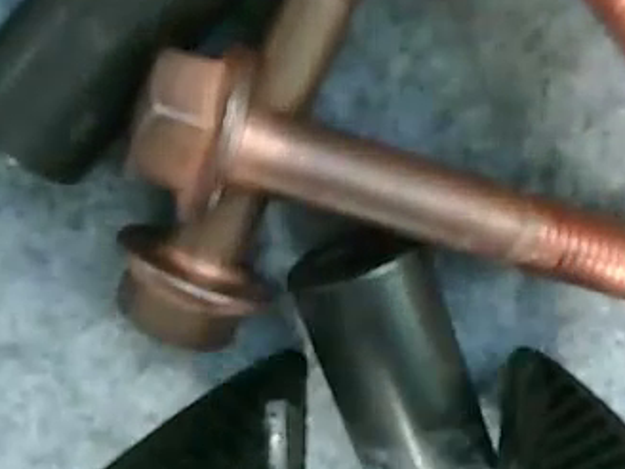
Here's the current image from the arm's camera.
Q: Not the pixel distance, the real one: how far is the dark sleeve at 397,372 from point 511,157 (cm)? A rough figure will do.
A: ~3 centimetres
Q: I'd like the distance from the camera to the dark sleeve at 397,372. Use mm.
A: ~107 millimetres
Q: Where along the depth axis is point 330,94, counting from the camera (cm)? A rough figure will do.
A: ~11 centimetres
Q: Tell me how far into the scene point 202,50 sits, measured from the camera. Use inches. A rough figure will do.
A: ~4 inches
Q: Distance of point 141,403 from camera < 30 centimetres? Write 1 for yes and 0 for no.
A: 1
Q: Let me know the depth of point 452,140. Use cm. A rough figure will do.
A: ~11 centimetres
